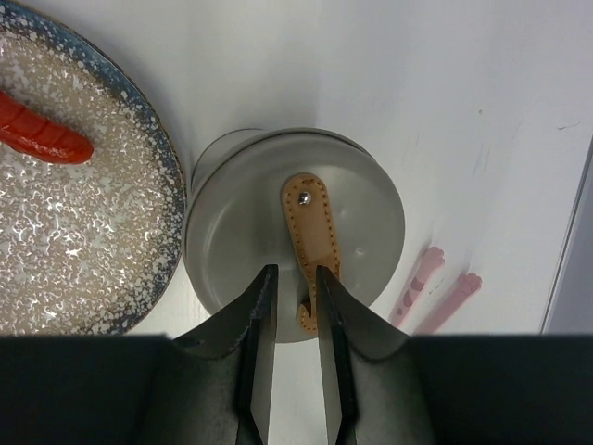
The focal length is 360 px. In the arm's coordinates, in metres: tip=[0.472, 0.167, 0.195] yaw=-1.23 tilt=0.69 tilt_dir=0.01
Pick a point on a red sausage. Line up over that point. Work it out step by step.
Red sausage: at (35, 136)
Where the gripper would land: (289, 265)
Error right in the picture ≈ -0.141 m
Error up in the picture ≈ 0.060 m
Picture right, in the arm's axes = (cos(yaw), sin(yaw)) = (cos(-1.23), sin(-1.23)) = (0.334, -0.942)
Picture up, in the arm's axes = (-sin(yaw), cos(yaw)) = (0.942, 0.334)
Move = error right × picture right + error up × picture up = -0.141 × (0.334, -0.942) + 0.060 × (0.942, 0.334) = (0.009, 0.153) m
New position = tip + move = (0.472, 0.167) + (0.009, 0.153) = (0.481, 0.320) m
Length of the move = √(0.009² + 0.153²) = 0.153 m
Lined up before the move (within 0.02 m)? 0.153 ≥ 0.02, so no
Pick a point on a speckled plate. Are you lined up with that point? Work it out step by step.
Speckled plate: at (91, 229)
Where the gripper would land: (289, 265)
Error right in the picture ≈ -0.124 m
Error up in the picture ≈ -0.012 m (as if seen from straight overhead; perspective puts the point's pixel above the landing spot)
Picture right, in the arm's axes = (cos(yaw), sin(yaw)) = (cos(-1.23), sin(-1.23)) = (0.334, -0.942)
Picture up, in the arm's axes = (-sin(yaw), cos(yaw)) = (0.942, 0.334)
Move = error right × picture right + error up × picture up = -0.124 × (0.334, -0.942) + (-0.012) × (0.942, 0.334) = (-0.053, 0.113) m
New position = tip + move = (0.472, 0.167) + (-0.053, 0.113) = (0.419, 0.280) m
Length of the move = √((-0.053)² + 0.113²) = 0.125 m
Lined up (within 0.02 m)? 0.125 ≥ 0.02, so no
